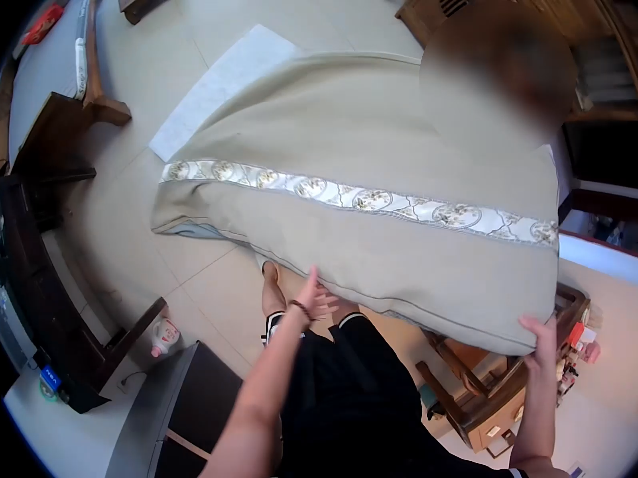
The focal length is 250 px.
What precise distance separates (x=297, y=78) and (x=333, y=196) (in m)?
0.595

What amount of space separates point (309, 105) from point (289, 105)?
9.3cm

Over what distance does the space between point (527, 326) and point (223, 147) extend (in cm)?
124.0

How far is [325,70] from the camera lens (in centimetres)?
89.4

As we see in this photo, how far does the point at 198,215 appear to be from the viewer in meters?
1.135

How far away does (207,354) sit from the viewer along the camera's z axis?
138.3 cm

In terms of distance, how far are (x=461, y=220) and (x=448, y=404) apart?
1.706m

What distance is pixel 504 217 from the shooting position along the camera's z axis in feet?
1.494

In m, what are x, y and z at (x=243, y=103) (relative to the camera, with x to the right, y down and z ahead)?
(-0.350, -0.602, 0.946)

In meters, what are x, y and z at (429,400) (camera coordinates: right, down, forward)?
(0.847, 1.303, 1.491)

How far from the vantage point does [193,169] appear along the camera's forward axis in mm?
1057

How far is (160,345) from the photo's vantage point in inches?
43.46

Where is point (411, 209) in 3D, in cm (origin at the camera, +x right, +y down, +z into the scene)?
(24.1, -7.8, 60.9)

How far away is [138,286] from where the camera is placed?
4.303 ft

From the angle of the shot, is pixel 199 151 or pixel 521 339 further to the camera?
pixel 199 151

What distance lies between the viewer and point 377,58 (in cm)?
82.6

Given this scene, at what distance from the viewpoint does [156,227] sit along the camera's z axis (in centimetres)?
116.6

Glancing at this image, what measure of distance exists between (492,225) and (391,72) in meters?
0.806

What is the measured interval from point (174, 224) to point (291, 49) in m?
1.161
